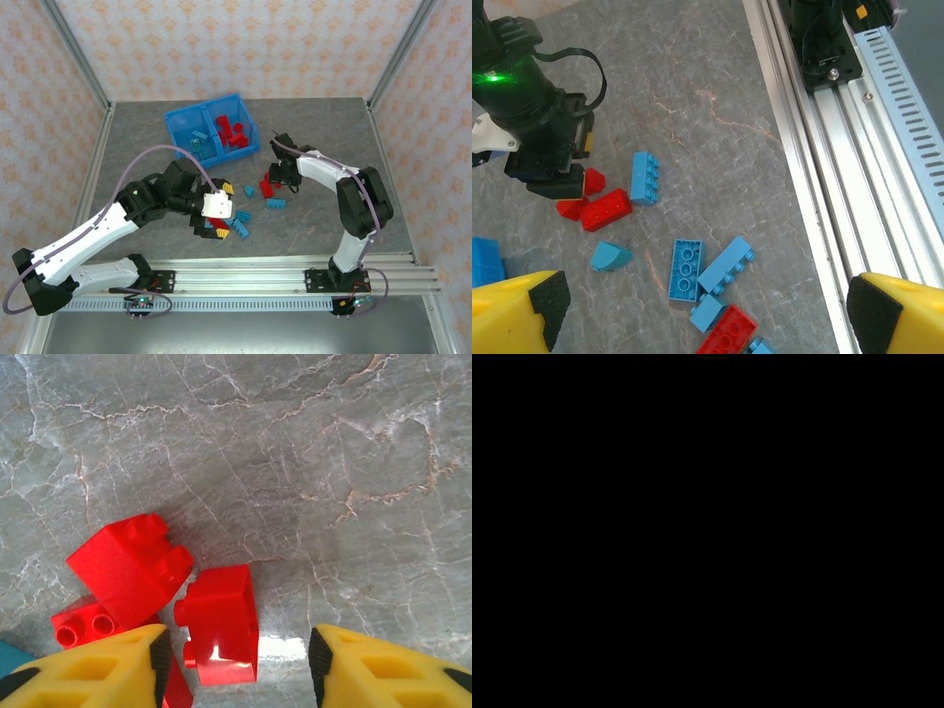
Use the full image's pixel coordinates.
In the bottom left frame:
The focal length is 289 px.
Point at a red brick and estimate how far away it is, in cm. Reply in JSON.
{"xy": [221, 623], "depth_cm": 9.0}
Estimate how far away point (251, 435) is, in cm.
11.0
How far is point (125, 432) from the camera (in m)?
0.114
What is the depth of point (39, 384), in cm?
11.4
